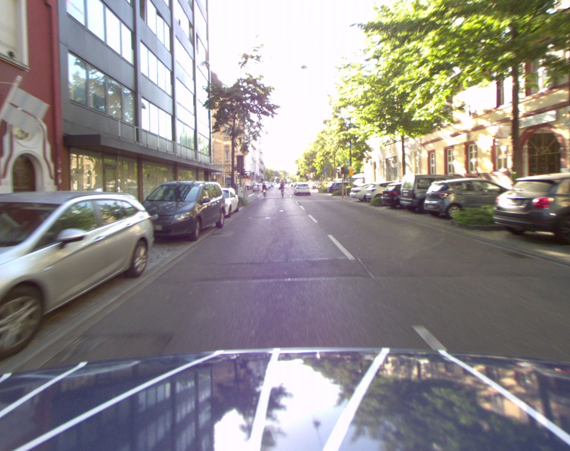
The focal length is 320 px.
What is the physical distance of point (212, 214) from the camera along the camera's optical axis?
34.6 feet

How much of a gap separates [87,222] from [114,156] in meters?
10.9

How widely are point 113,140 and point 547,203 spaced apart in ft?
49.7

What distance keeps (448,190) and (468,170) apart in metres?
11.2

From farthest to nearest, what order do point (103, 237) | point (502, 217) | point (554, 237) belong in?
point (502, 217) > point (554, 237) > point (103, 237)

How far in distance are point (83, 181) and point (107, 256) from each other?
9009 mm

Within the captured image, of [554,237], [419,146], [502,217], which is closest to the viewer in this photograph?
[554,237]

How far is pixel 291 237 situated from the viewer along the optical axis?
10289mm

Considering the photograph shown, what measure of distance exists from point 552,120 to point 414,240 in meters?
10.8

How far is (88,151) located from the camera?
38.2ft

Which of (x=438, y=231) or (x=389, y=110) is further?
(x=389, y=110)

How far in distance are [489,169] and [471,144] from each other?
8.00 ft

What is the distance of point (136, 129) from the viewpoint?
13386 mm

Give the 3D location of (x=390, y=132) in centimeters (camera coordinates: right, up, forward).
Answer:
(549, 492, 1648)

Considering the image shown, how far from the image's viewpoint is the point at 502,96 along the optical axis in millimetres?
18041

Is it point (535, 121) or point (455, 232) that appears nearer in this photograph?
point (455, 232)

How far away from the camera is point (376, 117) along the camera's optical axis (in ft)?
54.8

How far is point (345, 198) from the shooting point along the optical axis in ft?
102

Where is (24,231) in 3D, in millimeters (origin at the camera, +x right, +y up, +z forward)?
(-3653, -73, 4457)

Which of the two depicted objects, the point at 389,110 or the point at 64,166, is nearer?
the point at 64,166

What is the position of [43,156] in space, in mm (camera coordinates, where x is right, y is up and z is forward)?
(-7485, 2137, 9604)

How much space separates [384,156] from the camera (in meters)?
38.2

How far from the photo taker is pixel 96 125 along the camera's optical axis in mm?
12573
